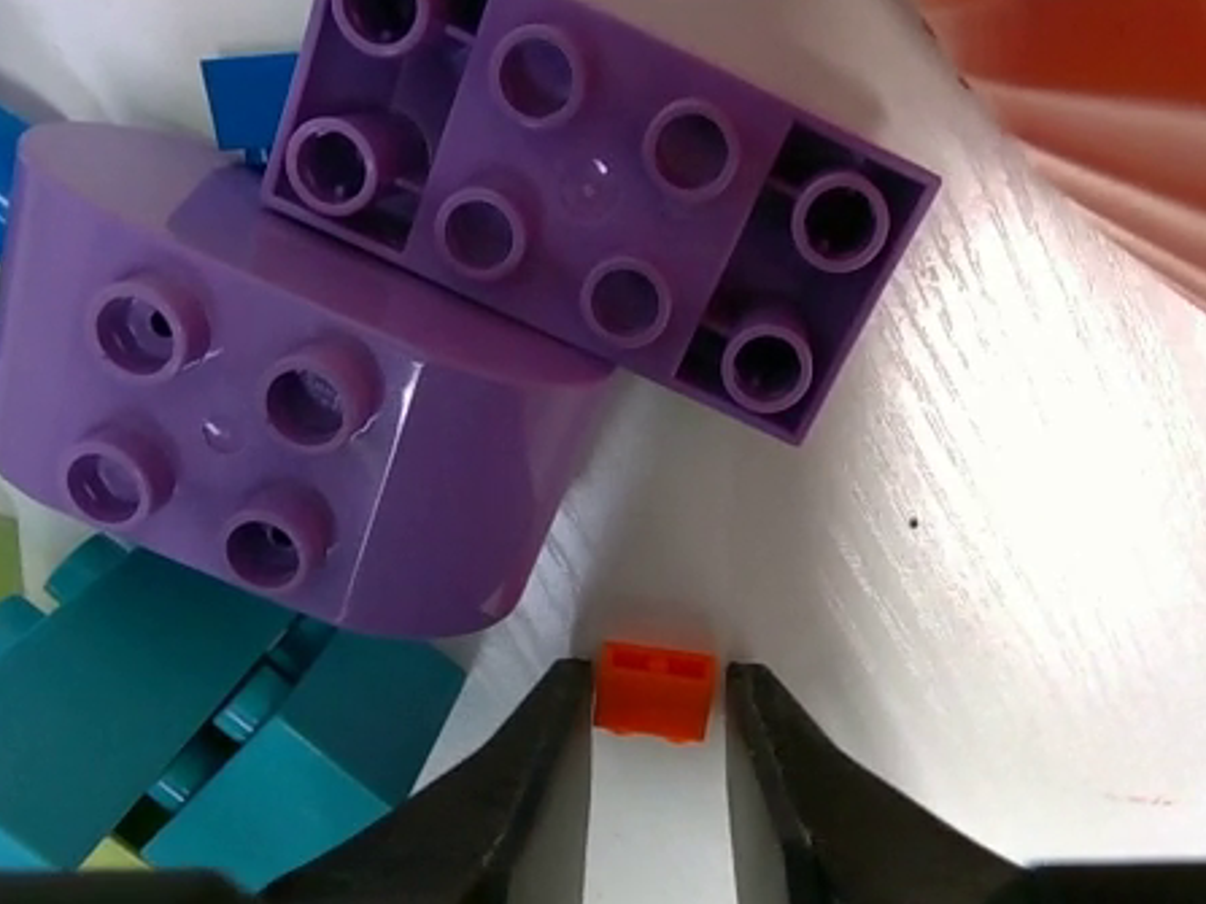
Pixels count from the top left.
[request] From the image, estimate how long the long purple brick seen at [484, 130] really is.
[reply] 6.2 cm
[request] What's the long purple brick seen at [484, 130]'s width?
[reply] 3.0 cm
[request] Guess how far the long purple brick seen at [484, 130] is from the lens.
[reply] 10.4 cm
